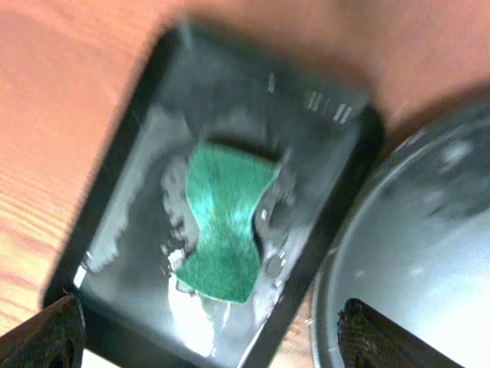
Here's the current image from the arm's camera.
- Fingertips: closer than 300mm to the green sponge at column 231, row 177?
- yes
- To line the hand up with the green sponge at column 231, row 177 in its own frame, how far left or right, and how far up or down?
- right 16mm, down 34mm
